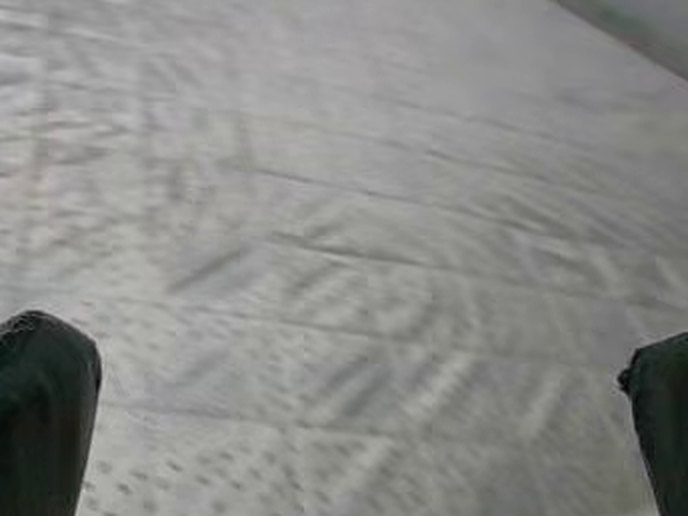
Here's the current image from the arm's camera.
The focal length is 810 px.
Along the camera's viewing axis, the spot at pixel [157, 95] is 821 mm out.
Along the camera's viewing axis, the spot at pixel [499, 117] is 1024 mm out.
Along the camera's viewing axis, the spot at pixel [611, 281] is 846 mm out.
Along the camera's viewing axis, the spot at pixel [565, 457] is 644 mm out.
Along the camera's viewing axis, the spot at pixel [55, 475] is 80 mm out.
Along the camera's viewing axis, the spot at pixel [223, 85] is 876 mm out.
